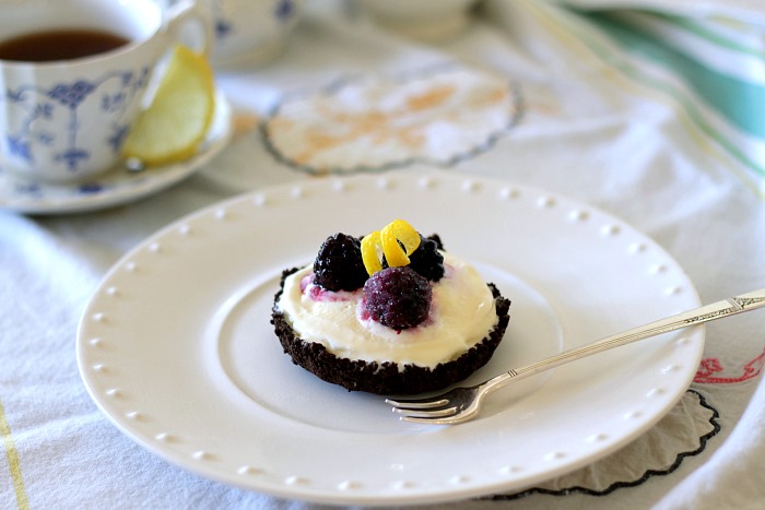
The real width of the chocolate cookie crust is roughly 7.0 centimeters.
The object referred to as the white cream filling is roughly 7.3 centimeters long.
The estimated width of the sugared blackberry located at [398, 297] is 2.3 centimeters.
